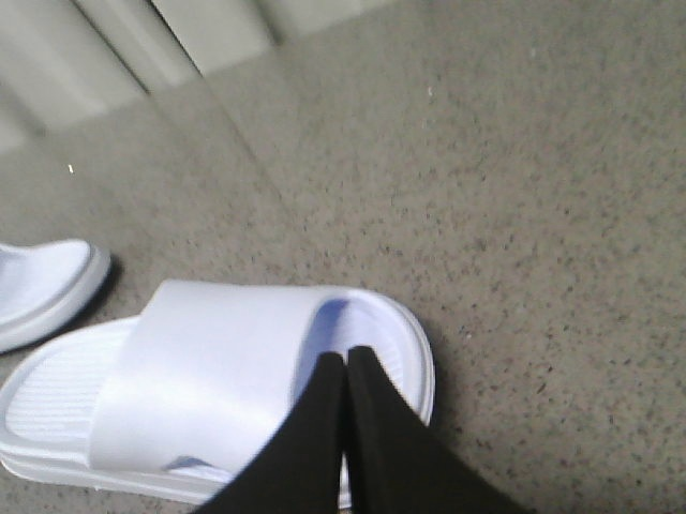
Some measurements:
In the actual world, the spot at [177, 229] is how far from the spot at [5, 310] in metres?
Estimated: 0.118 metres.
Estimate the camera's range to the spot at [598, 255]. I need it in metres.
0.229 metres or so.
Say how far the spot at [598, 255] is from the spot at [241, 157]. I need it in metres.
I'd say 0.282 metres.
